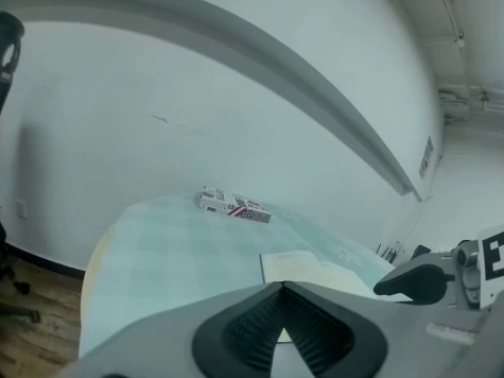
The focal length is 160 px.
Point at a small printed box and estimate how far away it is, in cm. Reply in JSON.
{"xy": [220, 201], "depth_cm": 51.3}
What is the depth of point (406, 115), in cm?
113.2
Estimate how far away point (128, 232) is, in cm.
23.2
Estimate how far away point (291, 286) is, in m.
0.100
